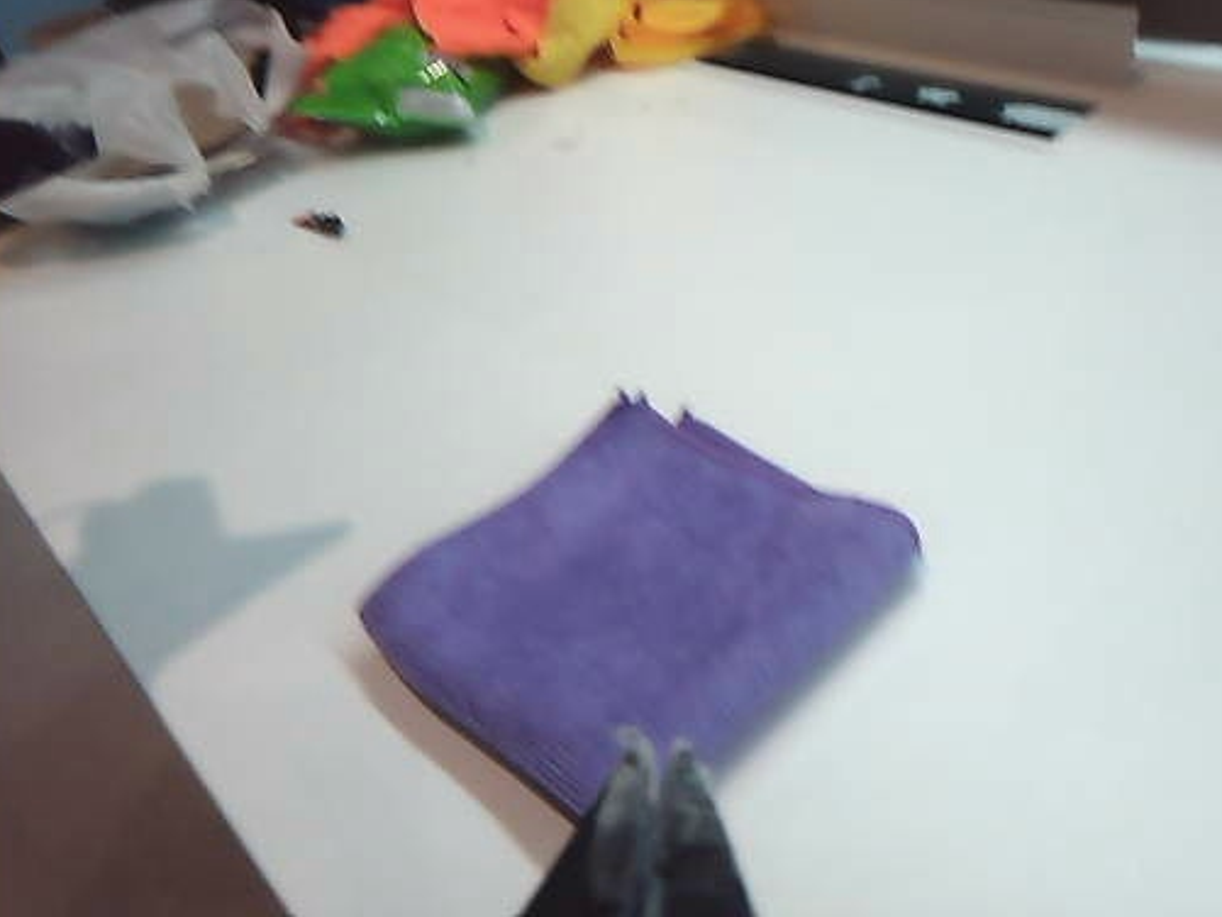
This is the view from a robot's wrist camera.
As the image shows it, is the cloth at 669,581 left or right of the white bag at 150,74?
right
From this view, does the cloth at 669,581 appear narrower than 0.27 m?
yes
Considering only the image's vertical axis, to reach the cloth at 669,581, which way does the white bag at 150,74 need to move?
down
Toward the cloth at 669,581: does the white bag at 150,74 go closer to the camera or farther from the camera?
closer
